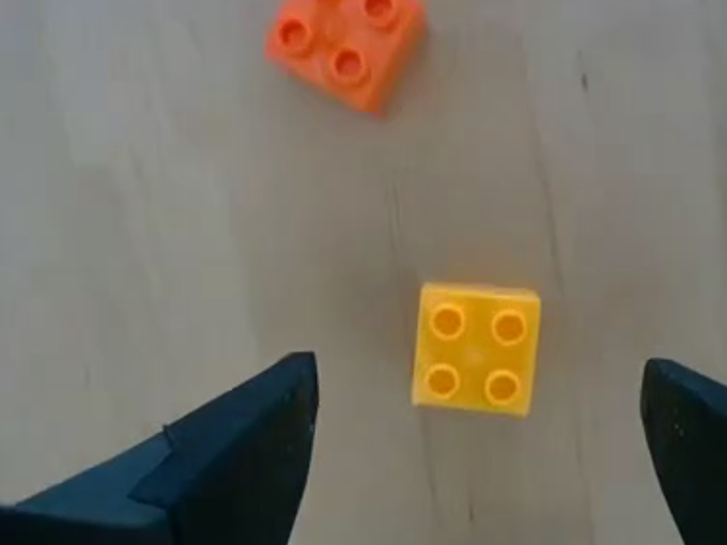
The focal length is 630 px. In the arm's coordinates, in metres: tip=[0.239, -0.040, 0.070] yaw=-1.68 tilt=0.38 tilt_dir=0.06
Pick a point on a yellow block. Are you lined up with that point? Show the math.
Yellow block: at (474, 346)
Spot straight below the gripper: (476, 359)
Offset right in the picture ~ -0.001 m
Offset up in the picture ~ 0.003 m
Picture right, in the arm's axes = (cos(yaw), sin(yaw)) = (cos(-1.68), sin(-1.68)) = (-0.109, -0.994)
Picture up, in the arm's axes = (-sin(yaw), cos(yaw)) = (0.994, -0.109)
Move = offset right * picture right + offset up * picture up = -0.001 * (-0.109, -0.994) + 0.003 * (0.994, -0.109) = (0.003, 0.001) m
Goal = tip + move = (0.239, -0.040) + (0.003, 0.001) = (0.242, -0.039) m
Length of the move = sqrt(0.003**2 + 0.001**2) = 0.003 m
Lined up (within 0.02 m)? 0.003 < 0.02, so yes
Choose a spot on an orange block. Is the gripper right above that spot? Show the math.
Orange block: at (345, 24)
Spot straight below the gripper: (476, 359)
Offset right in the picture ~ -0.034 m
Offset up in the picture ~ 0.087 m
Picture right, in the arm's axes = (cos(yaw), sin(yaw)) = (cos(-1.68), sin(-1.68)) = (-0.109, -0.994)
Picture up, in the arm's axes = (-sin(yaw), cos(yaw)) = (0.994, -0.109)
Move = offset right * picture right + offset up * picture up = -0.034 * (-0.109, -0.994) + 0.087 * (0.994, -0.109) = (0.090, 0.024) m
Goal = tip + move = (0.239, -0.040) + (0.090, 0.024) = (0.329, -0.016) m
Length of the move = sqrt(0.090**2 + 0.024**2) = 0.093 m
Lined up (within 0.02 m)? 0.093 >= 0.02, so no
